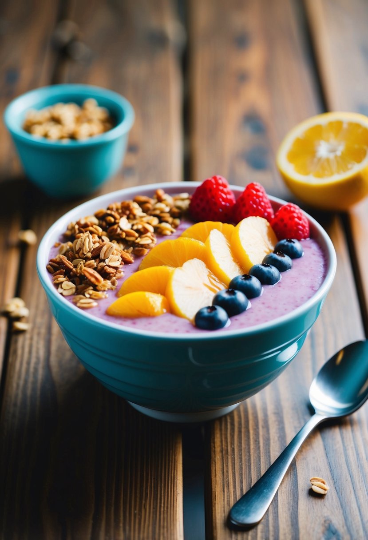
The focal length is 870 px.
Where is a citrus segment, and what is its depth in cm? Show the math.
Location: (174, 252)
Edge pixels: (140, 262), (204, 246)
Apparent size = √((204 − 140)² + (262 − 246)²) = 66 px
Actual size ≈ 3.5 cm
Distance = focal length × actual size ÷ apparent size = 870 × 3.5 ÷ 66 = 46.1 cm
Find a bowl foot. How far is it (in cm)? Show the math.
Location: (184, 415)
Edge pixels: (128, 402), (235, 407)
Apparent size = √((235 − 128)² + (407 − 402)²) = 107 px
Actual size ≈ 5.9 cm
Distance = focal length × actual size ÷ apparent size = 870 × 5.9 ÷ 107 = 48.0 cm
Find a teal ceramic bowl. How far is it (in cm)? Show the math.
Location: (183, 355)
Edge pixels: (54, 316), (291, 359)
Apparent size = √((291 − 54)² + (359 − 316)²) = 241 px
Actual size ≈ 11.9 cm
Distance = focal length × actual size ÷ apparent size = 870 × 11.9 ÷ 241 = 43.0 cm
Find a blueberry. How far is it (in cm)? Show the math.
Location: (231, 301)
Edge pixels: (213, 297), (247, 305)
Apparent size = √((247 − 213)² + (305 − 297)²) = 35 px
Actual size ≈ 1.7 cm
Distance = focal length × actual size ÷ apparent size = 870 × 1.7 ÷ 35 = 42.3 cm
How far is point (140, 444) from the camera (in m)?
0.465
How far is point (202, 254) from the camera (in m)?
0.467
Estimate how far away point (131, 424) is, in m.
0.477
